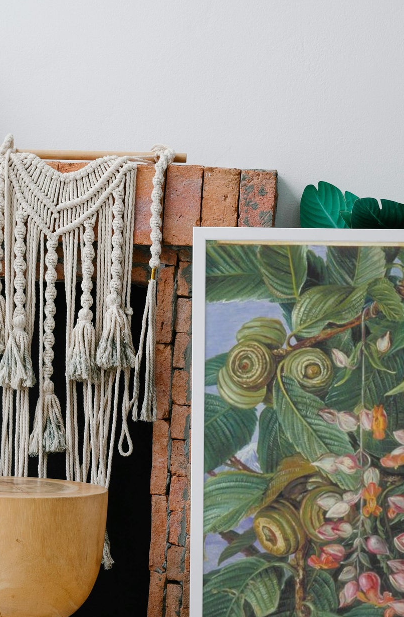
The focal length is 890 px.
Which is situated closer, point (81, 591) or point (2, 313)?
point (81, 591)

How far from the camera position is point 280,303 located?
1.79m

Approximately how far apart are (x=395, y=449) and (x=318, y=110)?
91 cm

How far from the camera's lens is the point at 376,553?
173 centimetres

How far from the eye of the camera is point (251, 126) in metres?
2.22

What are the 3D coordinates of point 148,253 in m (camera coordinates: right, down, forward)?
(-0.12, -0.13, 2.06)

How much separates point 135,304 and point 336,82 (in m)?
0.74

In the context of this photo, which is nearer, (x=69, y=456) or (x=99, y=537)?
(x=99, y=537)

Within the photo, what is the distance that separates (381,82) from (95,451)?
1143 mm

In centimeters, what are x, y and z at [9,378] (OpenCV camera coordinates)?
(-42, 16, 197)

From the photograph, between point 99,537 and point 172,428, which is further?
point 172,428

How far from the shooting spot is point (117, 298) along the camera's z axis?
1.97 metres

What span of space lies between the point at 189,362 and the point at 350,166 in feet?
2.12

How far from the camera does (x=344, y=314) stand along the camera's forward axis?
179 centimetres

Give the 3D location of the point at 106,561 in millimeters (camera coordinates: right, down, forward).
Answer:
(-221, 588, 2040)

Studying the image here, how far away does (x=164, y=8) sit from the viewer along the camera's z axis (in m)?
2.25

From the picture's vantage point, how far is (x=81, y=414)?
86.7 inches

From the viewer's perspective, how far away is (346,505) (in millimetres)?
1746

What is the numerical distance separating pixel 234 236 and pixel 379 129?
2.10 ft

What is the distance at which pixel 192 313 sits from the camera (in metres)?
1.87

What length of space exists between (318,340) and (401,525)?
1.33 ft
